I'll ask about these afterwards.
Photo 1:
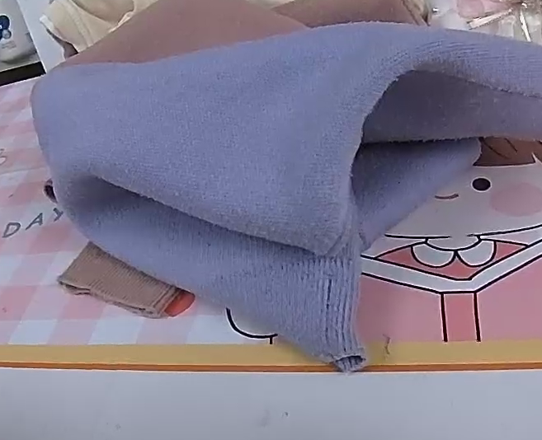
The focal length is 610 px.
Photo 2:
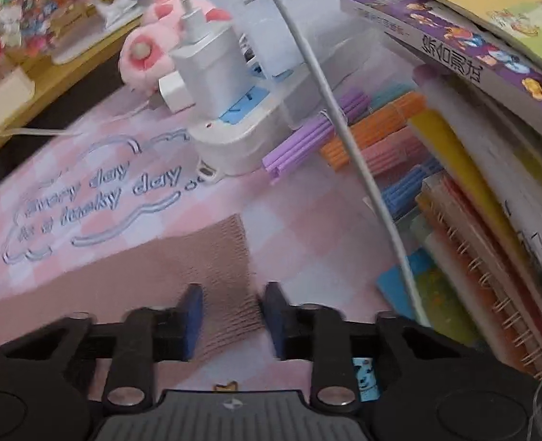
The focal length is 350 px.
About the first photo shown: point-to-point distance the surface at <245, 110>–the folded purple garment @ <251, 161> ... 2.4 centimeters
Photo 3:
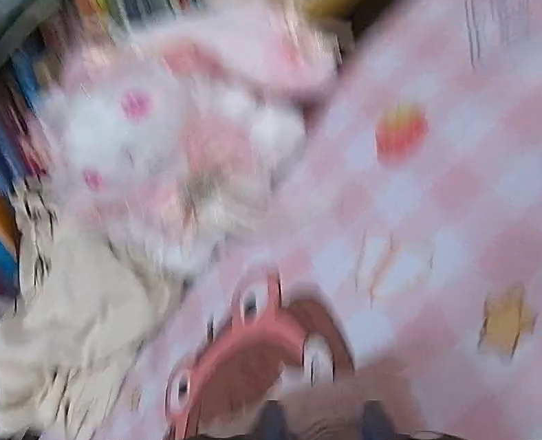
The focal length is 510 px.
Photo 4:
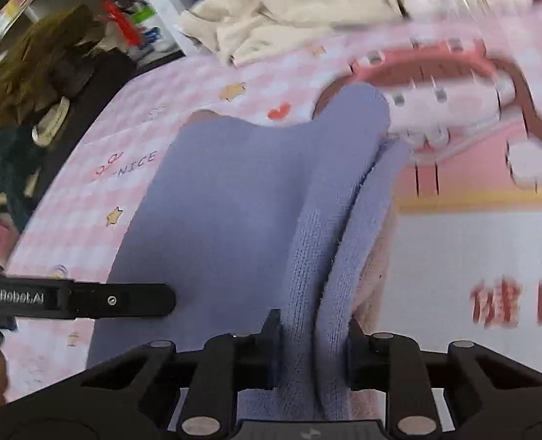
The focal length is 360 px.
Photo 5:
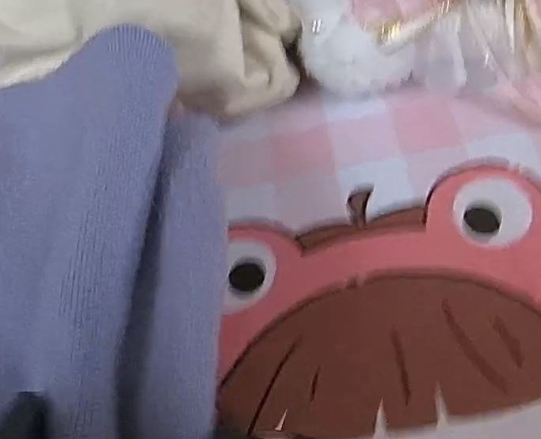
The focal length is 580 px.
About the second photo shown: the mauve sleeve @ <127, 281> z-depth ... 18.7 centimeters
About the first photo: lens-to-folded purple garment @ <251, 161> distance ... 24.2 centimeters
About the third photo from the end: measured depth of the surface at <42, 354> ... 46.3 centimeters
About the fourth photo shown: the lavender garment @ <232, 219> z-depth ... 18.3 centimeters
